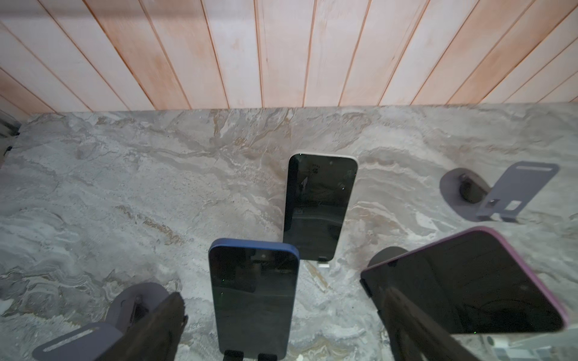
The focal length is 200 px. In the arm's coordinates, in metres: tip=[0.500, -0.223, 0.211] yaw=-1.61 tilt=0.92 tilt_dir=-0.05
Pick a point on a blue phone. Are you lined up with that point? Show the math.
Blue phone: pixel (253, 297)
Going straight down, the gripper lands at: (279, 299)
Error right in the image ≈ -0.022 m
Error up in the image ≈ 0.001 m
Image right, in the arm's axes = (cos(yaw), sin(yaw)) = (cos(-1.61), sin(-1.61)) = (-0.039, -0.999)
Image up, in the arm's axes = (-sin(yaw), cos(yaw)) = (0.999, -0.039)
Move = error right · image right + error up · image up = -0.022 · (-0.039, -0.999) + 0.001 · (0.999, -0.039) = (0.002, 0.022) m
Target = tip + move = (0.500, -0.223) + (0.002, 0.022) = (0.502, -0.201) m
Length of the move = √(0.002² + 0.022²) = 0.022 m
Lined up (within 0.02 m)? 0.022 ≥ 0.02, so no
